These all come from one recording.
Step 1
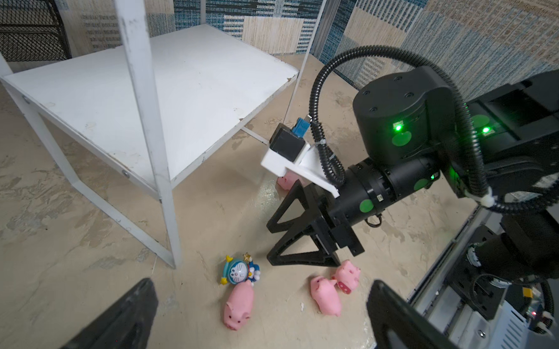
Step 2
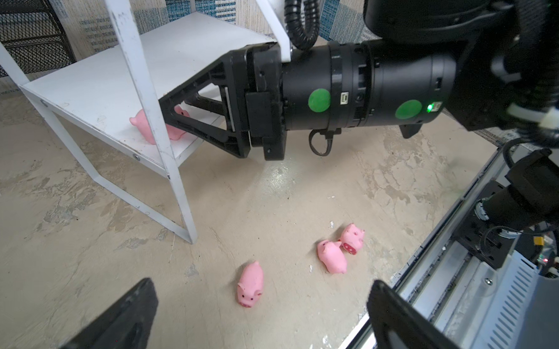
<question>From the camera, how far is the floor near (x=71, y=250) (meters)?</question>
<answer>0.271</answer>
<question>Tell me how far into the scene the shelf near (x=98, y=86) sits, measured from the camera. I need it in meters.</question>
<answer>0.223</answer>
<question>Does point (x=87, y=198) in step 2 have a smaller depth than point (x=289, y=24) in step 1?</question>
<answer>Yes.</answer>
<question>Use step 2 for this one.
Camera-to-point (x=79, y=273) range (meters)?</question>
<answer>0.258</answer>
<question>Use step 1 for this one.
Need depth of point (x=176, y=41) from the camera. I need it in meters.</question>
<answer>0.304</answer>
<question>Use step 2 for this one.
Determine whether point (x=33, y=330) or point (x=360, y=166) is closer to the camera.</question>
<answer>point (x=33, y=330)</answer>
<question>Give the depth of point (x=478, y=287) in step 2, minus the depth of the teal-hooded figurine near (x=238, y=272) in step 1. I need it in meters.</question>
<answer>0.075</answer>
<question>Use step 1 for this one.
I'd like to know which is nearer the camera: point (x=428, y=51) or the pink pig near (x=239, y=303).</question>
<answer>pink pig near (x=239, y=303)</answer>
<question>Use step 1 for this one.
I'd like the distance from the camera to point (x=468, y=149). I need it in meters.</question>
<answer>0.186</answer>
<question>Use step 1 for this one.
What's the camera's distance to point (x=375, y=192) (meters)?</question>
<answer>0.234</answer>
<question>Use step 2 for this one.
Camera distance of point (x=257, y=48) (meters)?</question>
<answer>0.137</answer>
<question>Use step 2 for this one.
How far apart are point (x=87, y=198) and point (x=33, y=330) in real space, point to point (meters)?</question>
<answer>0.160</answer>
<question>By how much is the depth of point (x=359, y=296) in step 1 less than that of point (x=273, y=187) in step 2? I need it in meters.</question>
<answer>0.060</answer>
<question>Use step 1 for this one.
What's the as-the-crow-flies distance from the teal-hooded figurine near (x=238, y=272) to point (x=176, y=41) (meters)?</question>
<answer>0.322</answer>
